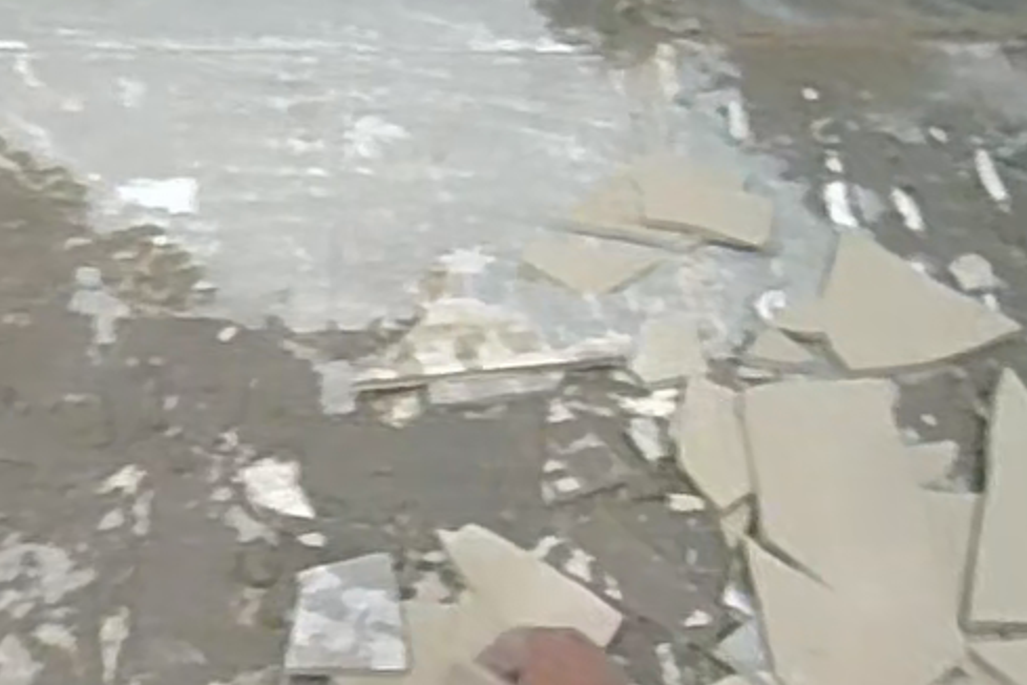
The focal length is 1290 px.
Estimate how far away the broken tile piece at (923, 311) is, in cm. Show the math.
Edge pixels: (842, 236), (1015, 333)
Physical span: about 14.6 cm
Span in the image = sqrt((1015 - 842)^2 + (333 - 236)^2) = 198 px
Distance = focal length * physical span / span in the image = 1290 * 14.6 / 198 = 95.1 cm
